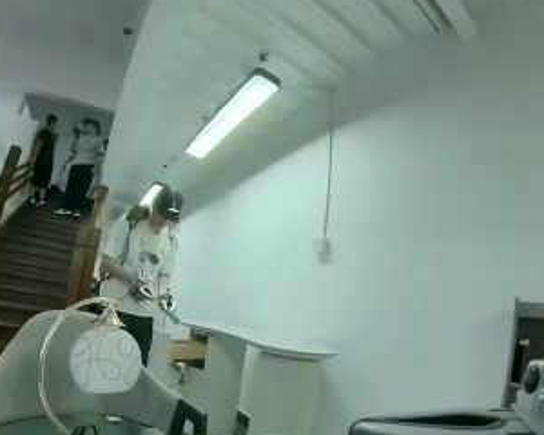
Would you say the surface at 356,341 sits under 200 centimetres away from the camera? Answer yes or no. yes
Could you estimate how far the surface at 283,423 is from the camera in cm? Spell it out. ninety centimetres
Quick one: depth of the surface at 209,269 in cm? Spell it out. two hundred eighty-eight centimetres
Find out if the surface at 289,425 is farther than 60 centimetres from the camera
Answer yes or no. yes
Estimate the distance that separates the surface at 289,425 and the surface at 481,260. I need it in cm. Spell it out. one hundred two centimetres
